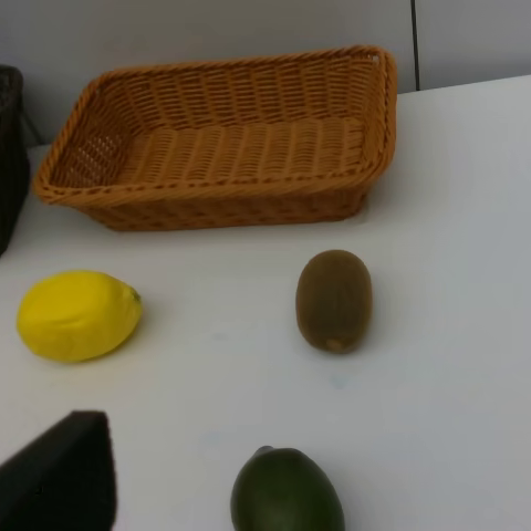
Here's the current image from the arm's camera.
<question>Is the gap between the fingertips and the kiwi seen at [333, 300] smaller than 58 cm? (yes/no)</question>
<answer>yes</answer>
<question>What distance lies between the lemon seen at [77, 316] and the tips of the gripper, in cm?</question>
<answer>37.2 cm</answer>
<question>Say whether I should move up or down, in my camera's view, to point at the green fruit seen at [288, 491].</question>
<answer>down</answer>
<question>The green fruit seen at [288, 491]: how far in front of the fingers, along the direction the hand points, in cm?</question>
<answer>17.5 cm</answer>
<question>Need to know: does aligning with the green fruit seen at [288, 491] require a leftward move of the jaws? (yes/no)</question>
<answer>yes</answer>
